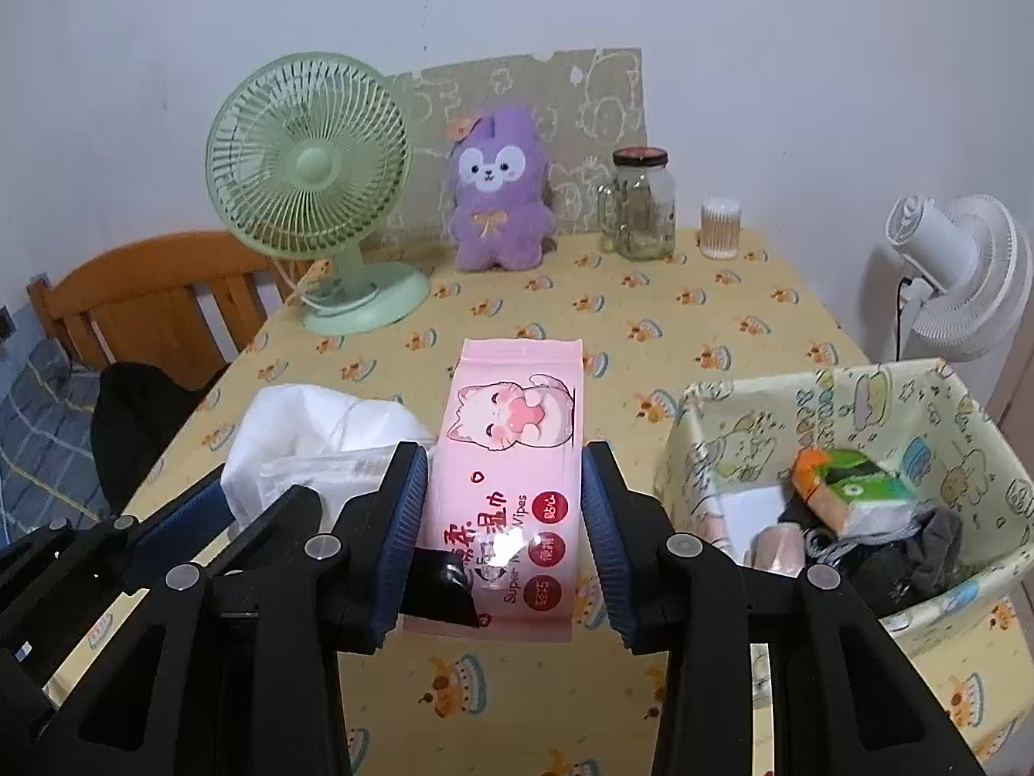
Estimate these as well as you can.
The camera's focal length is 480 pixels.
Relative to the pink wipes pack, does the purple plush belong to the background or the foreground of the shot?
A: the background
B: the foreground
A
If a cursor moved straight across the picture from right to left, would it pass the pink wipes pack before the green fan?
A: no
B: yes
B
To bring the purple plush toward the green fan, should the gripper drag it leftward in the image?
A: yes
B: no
A
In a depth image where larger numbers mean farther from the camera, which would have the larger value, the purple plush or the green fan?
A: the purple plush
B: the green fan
A
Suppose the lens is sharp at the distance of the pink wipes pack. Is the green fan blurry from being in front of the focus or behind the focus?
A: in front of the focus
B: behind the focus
B
